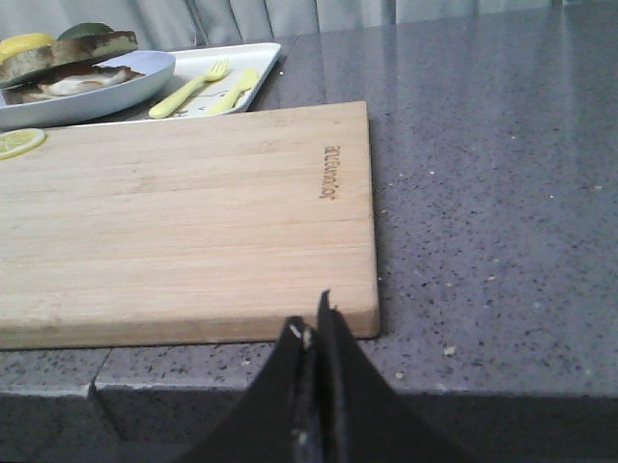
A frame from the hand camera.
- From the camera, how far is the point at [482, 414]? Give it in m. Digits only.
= 0.171
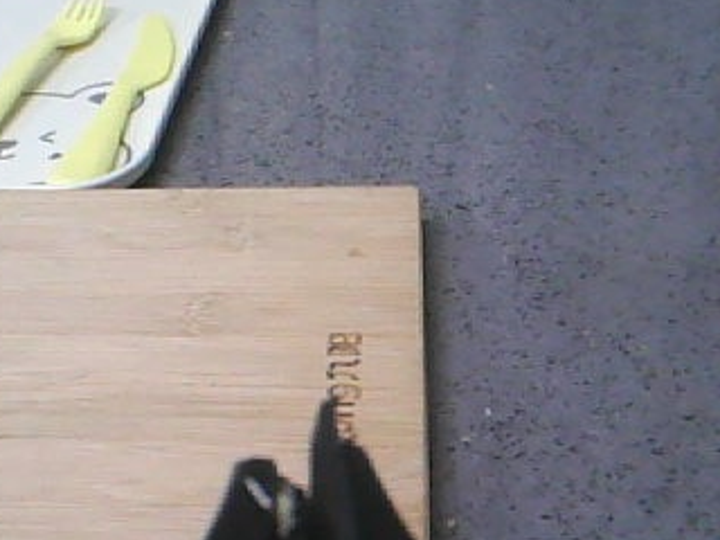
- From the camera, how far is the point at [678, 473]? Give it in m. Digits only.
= 0.319
